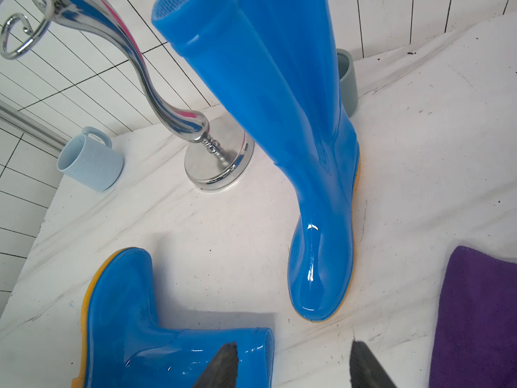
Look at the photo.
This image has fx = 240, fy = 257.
1. Which way to the boot at [143, 362] from the tool tip, left or right?
left
2. If I want the fingers aimed exactly at the orange sole at [78, 383], how do I shift them without going forward? (Unit: mm) Digits only. Positive means right and down.
[-293, +247]
3. how much further forward from the jaw tips to the orange sole at [78, 383]
(Unit: mm) Digits only.
136
4. Tell me the distance from the viewpoint to the boot at [143, 362]. (Unit: mm) Digits only.
348
5. Looking at the wrist camera feed, what's the up/down separation between the boot at [143, 362] and the gripper's pointing line? (Unit: mm) Digits only. Count down as positive.
+241
